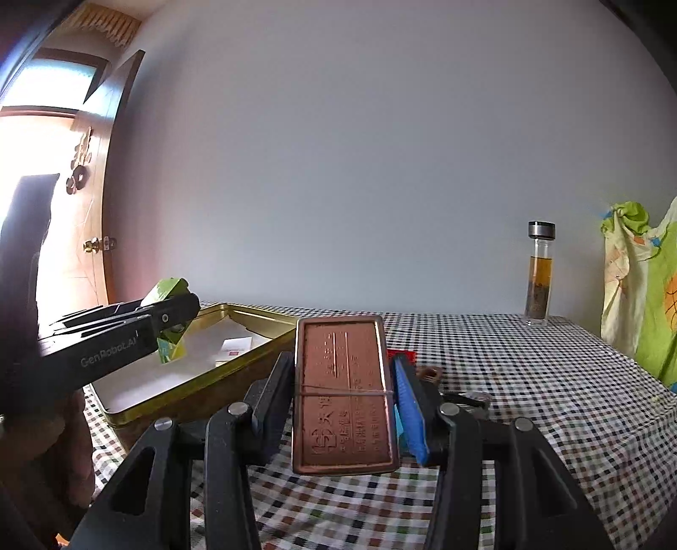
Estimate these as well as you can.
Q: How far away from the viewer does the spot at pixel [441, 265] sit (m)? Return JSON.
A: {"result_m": 0.53}
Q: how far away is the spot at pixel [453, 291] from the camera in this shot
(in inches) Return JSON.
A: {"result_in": 21}
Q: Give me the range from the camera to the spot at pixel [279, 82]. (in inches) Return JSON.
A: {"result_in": 21}
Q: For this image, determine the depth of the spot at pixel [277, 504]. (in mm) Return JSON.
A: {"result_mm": 124}
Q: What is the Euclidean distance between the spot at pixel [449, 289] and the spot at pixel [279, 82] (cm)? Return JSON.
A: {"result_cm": 70}
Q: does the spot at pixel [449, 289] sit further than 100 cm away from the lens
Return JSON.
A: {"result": false}
